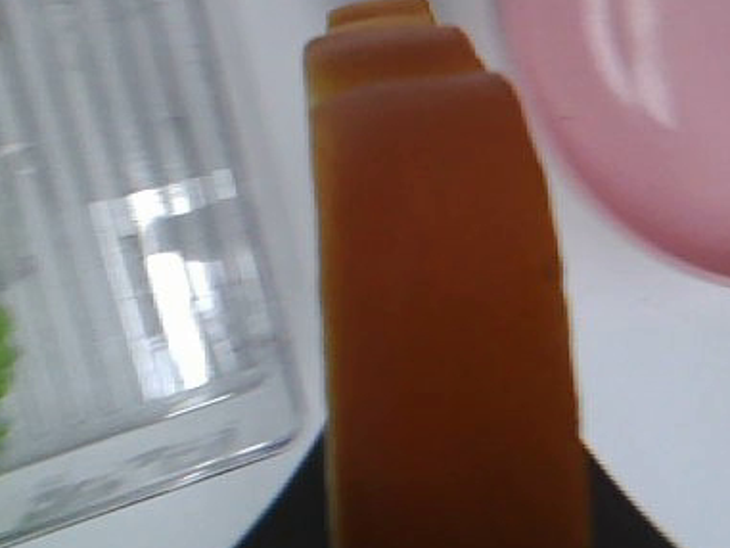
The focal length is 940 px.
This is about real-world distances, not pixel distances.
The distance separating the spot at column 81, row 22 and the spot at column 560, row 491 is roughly 27 cm.
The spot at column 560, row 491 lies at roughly 7 cm from the camera.
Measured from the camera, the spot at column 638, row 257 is 33 cm away.
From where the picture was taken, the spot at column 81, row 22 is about 30 cm away.
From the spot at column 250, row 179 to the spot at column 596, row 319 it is 13 cm.
